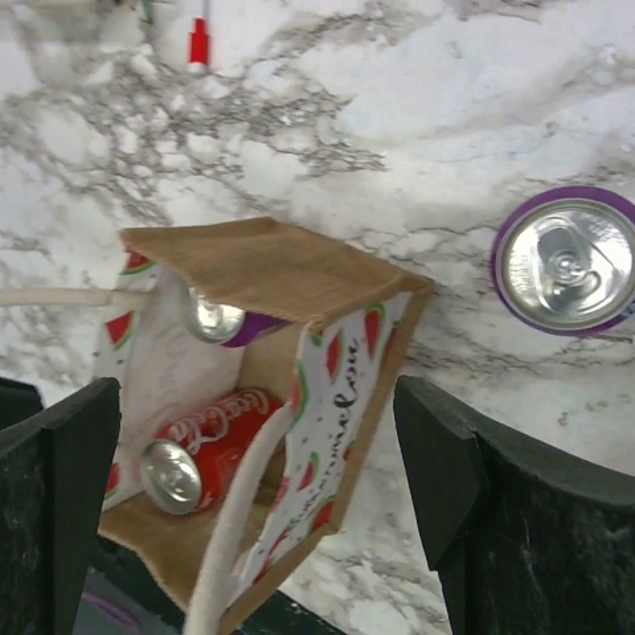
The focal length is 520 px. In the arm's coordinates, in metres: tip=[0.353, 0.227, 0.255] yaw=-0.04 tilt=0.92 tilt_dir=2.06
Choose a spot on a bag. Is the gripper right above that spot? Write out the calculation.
Bag: pixel (351, 307)
Going straight down, the gripper lands at: (461, 308)
Error right in the picture ≈ -0.031 m
Error up in the picture ≈ 0.009 m
Picture right, in the arm's axes = (cos(yaw), sin(yaw)) = (cos(-0.04), sin(-0.04)) = (0.999, -0.040)
Picture up, in the arm's axes = (-sin(yaw), cos(yaw)) = (0.040, 0.999)
Move = error right · picture right + error up · picture up = -0.031 · (0.999, -0.040) + 0.009 · (0.040, 0.999) = (-0.031, 0.010) m
Goal = tip + move = (0.353, 0.227) + (-0.031, 0.010) = (0.322, 0.237) m
Length of the move = √((-0.031)² + 0.010²) = 0.033 m
Lined up (within 0.02 m)? 0.033 ≥ 0.02, so no
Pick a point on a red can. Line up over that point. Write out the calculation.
Red can: pixel (189, 466)
Going straight down, the gripper lands at: (461, 308)
Error right in the picture ≈ -0.143 m
Error up in the picture ≈ -0.102 m
Picture right, in the arm's axes = (cos(yaw), sin(yaw)) = (cos(-0.04), sin(-0.04)) = (0.999, -0.040)
Picture up, in the arm's axes = (-sin(yaw), cos(yaw)) = (0.040, 0.999)
Move = error right · picture right + error up · picture up = -0.143 · (0.999, -0.040) + (-0.102) · (0.040, 0.999) = (-0.147, -0.096) m
Goal = tip + move = (0.353, 0.227) + (-0.147, -0.096) = (0.206, 0.131) m
Length of the move = √((-0.147)² + (-0.096)²) = 0.176 m
Lined up to begin with (within 0.02 m)? 0.176 ≥ 0.02, so no
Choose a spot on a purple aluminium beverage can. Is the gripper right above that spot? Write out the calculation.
Purple aluminium beverage can: pixel (574, 257)
Going straight down, the gripper lands at: (461, 308)
Error right in the picture ≈ 0.072 m
Error up in the picture ≈ 0.035 m
Picture right, in the arm's axes = (cos(yaw), sin(yaw)) = (cos(-0.04), sin(-0.04)) = (0.999, -0.040)
Picture up, in the arm's axes = (-sin(yaw), cos(yaw)) = (0.040, 0.999)
Move = error right · picture right + error up · picture up = 0.072 · (0.999, -0.040) + 0.035 · (0.040, 0.999) = (0.073, 0.032) m
Goal = tip + move = (0.353, 0.227) + (0.073, 0.032) = (0.426, 0.259) m
Length of the move = √(0.073² + 0.032²) = 0.080 m
Lined up (within 0.02 m)? 0.080 ≥ 0.02, so no
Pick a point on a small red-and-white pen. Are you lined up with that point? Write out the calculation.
Small red-and-white pen: pixel (197, 49)
Going straight down, the gripper lands at: (461, 308)
Error right in the picture ≈ -0.210 m
Error up in the picture ≈ 0.201 m
Picture right, in the arm's axes = (cos(yaw), sin(yaw)) = (cos(-0.04), sin(-0.04)) = (0.999, -0.040)
Picture up, in the arm's axes = (-sin(yaw), cos(yaw)) = (0.040, 0.999)
Move = error right · picture right + error up · picture up = -0.210 · (0.999, -0.040) + 0.201 · (0.040, 0.999) = (-0.202, 0.209) m
Goal = tip + move = (0.353, 0.227) + (-0.202, 0.209) = (0.151, 0.436) m
Length of the move = √((-0.202)² + 0.209²) = 0.291 m
Lined up (within 0.02 m)? 0.291 ≥ 0.02, so no
